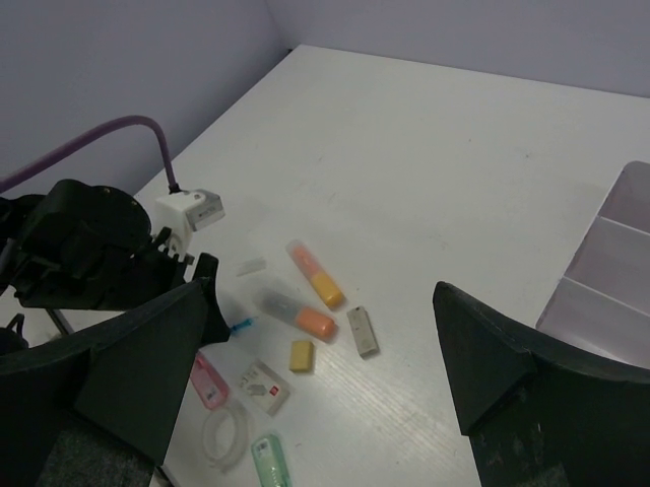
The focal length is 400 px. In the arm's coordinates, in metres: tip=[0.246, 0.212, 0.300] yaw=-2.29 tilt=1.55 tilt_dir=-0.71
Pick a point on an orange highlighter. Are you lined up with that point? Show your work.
Orange highlighter: at (323, 284)
Going straight down, the gripper lands at: (427, 447)
Error right in the picture ≈ -0.096 m
Error up in the picture ≈ 0.178 m
Picture right, in the arm's axes = (cos(yaw), sin(yaw)) = (cos(-2.29), sin(-2.29)) = (-0.659, -0.752)
Picture up, in the arm's axes = (-sin(yaw), cos(yaw)) = (0.752, -0.659)
Move = error right × picture right + error up × picture up = -0.096 × (-0.659, -0.752) + 0.178 × (0.752, -0.659) = (0.197, -0.045) m
Target = tip + move = (0.246, 0.212) + (0.197, -0.045) = (0.443, 0.167) m
Length of the move = √(0.197² + (-0.045)²) = 0.202 m
Lined up (within 0.02 m)? 0.202 ≥ 0.02, so no
